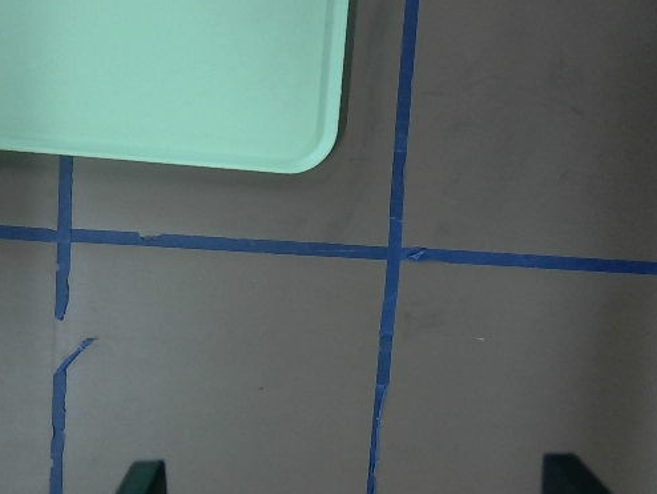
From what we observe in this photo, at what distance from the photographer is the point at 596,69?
46.5 centimetres

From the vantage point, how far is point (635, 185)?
1.564 ft

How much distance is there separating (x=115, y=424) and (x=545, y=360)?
33.6 centimetres

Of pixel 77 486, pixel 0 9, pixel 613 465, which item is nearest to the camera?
pixel 0 9

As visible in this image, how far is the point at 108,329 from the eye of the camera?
0.455m

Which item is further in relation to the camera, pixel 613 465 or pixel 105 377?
pixel 613 465

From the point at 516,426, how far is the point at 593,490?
1.270 feet

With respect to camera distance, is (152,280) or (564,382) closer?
(152,280)

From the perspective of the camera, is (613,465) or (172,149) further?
(613,465)

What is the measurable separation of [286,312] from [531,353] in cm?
19.3

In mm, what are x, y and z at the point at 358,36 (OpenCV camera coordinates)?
(21, -152, 447)

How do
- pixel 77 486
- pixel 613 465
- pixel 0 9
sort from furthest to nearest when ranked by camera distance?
1. pixel 613 465
2. pixel 77 486
3. pixel 0 9

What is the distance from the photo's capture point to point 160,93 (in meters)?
0.438

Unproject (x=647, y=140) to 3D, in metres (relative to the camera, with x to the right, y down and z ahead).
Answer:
(0.239, -0.080, 0.474)

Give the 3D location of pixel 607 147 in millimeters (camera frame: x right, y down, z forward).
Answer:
(209, -75, 472)

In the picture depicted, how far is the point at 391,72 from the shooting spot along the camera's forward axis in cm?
45.2

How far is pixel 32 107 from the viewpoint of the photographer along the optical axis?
16.98 inches

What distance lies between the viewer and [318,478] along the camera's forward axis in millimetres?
482

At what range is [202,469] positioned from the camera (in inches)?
18.65

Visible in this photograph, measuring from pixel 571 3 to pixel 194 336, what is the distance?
1.214 feet

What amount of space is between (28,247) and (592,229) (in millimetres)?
422

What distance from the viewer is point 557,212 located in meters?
0.474

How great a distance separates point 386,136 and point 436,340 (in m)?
0.159
